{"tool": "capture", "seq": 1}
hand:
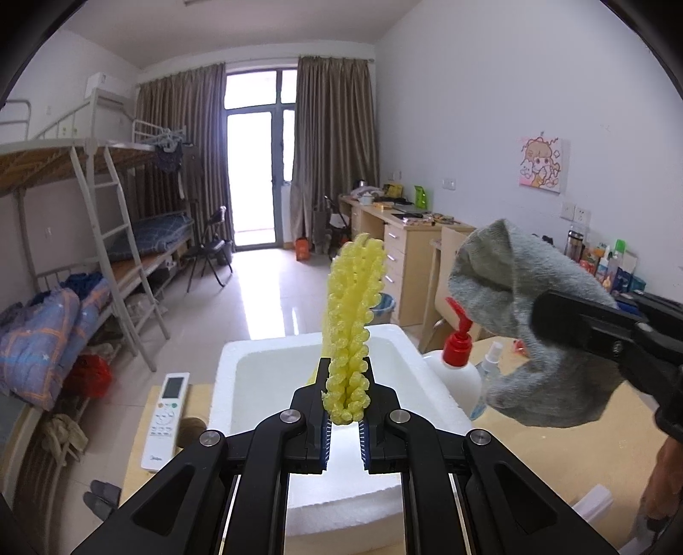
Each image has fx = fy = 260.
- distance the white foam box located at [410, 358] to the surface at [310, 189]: 127in
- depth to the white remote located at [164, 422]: 11in
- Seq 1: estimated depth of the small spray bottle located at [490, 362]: 11in
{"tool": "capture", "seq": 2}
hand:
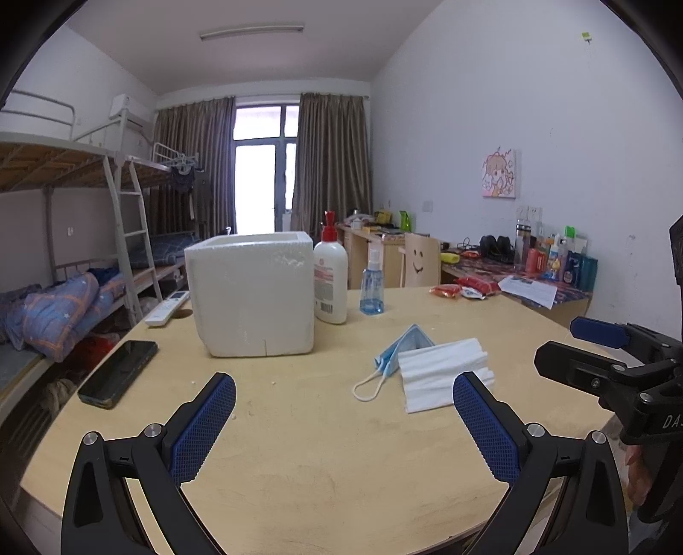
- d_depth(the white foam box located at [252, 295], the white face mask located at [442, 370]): 2in
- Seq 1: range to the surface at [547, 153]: 35in
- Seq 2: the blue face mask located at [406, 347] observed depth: 13in
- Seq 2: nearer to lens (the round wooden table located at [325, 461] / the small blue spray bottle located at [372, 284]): the round wooden table
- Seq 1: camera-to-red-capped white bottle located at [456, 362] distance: 9in
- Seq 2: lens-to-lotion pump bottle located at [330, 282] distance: 18in
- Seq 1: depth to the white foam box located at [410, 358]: 9in
